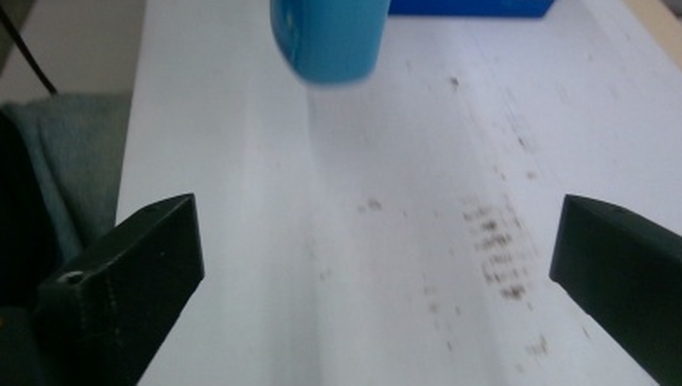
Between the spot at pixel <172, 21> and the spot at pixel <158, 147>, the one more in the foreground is the spot at pixel <158, 147>.
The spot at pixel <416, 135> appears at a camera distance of 28.9 centimetres.
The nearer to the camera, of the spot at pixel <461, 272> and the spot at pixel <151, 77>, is the spot at pixel <461, 272>.
